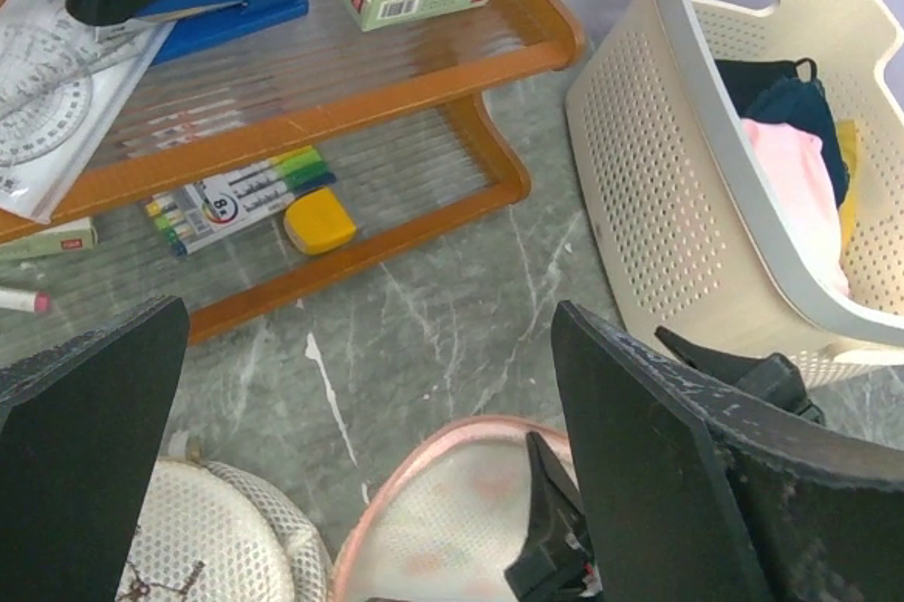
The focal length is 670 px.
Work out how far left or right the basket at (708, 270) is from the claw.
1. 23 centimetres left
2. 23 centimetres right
2

